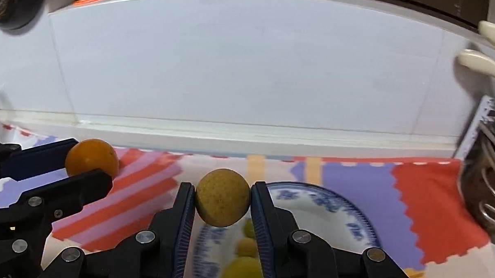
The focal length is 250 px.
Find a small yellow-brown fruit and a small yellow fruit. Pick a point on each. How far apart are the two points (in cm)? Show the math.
Small yellow-brown fruit: at (247, 247), depth ≈ 24.0 cm
Small yellow fruit: at (222, 198), depth ≈ 10.3 cm
Offset across the image ≈ 10.2 cm
Depth offset = 24.0 − 10.3 = 13.7 cm
Total distance = √(offset across the image² + depth offset²) = √(10.2² + 13.7²) = 17.1 cm
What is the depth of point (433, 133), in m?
0.321
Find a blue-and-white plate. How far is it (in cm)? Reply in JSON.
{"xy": [320, 210], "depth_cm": 29.1}
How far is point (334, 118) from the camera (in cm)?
33.6
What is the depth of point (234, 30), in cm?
28.7
